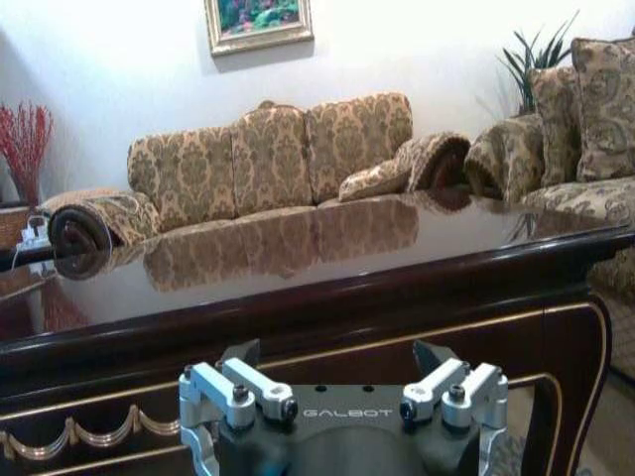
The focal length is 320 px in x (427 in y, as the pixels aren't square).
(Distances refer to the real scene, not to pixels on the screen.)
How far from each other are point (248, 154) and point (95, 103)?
1.299 meters

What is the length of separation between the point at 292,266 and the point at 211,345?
19.4 centimetres

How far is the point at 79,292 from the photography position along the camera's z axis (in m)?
0.755

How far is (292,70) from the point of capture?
2.529 metres

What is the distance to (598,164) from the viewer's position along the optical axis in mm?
1188

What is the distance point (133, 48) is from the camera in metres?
2.461

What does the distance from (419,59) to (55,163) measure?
2.945 metres

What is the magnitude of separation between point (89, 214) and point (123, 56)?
125.4cm

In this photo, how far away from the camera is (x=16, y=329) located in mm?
583

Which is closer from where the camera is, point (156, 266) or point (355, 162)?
point (156, 266)

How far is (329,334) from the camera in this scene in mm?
570

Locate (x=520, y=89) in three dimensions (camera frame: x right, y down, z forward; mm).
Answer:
(1504, -860, 2413)

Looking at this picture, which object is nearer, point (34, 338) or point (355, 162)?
point (34, 338)

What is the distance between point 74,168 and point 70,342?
258.8cm

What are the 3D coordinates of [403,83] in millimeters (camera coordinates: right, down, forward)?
(662, -950, 2573)

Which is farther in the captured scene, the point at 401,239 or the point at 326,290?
the point at 401,239

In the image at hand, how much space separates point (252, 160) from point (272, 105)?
396mm

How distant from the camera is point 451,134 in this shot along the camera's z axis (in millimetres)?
1684

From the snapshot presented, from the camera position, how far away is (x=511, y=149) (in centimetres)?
141.9

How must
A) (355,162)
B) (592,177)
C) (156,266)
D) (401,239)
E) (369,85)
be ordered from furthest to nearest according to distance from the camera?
1. (369,85)
2. (355,162)
3. (592,177)
4. (156,266)
5. (401,239)

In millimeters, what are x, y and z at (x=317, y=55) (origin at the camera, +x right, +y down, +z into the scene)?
(-26, -1099, 2522)

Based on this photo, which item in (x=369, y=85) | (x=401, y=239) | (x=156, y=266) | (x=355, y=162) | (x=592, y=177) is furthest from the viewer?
(x=369, y=85)

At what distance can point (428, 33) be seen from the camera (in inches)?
99.60
